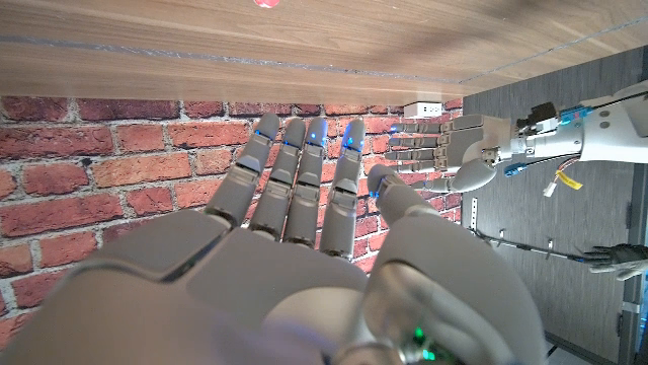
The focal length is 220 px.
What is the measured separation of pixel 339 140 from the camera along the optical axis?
794 millimetres

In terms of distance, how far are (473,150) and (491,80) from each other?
0.476 m

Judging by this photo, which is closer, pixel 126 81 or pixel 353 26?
pixel 353 26

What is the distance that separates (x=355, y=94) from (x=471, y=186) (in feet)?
1.405

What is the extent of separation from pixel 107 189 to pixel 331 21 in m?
0.596

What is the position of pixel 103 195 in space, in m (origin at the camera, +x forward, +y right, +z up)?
(0.517, -0.515, -0.010)

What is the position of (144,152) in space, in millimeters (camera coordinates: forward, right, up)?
(547, -446, 85)

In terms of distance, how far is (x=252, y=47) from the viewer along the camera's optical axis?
345 millimetres

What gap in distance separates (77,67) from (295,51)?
34.4 centimetres

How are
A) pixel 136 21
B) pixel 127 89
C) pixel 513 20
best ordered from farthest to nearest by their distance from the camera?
pixel 127 89, pixel 513 20, pixel 136 21

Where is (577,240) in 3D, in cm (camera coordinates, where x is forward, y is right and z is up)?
(153.5, 170.7, -31.8)

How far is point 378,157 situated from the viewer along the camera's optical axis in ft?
2.904

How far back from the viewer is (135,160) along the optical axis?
53.9 cm

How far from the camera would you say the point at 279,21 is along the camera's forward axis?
0.954 feet

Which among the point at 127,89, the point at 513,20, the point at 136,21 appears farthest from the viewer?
the point at 127,89

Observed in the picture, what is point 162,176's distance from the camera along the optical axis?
1.854 feet

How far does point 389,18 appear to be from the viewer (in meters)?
0.308

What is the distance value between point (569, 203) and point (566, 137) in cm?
183.4

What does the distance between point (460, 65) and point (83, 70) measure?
2.393ft

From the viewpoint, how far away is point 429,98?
0.847 m

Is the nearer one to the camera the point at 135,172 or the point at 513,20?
the point at 513,20

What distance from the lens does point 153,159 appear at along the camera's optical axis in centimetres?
55.4
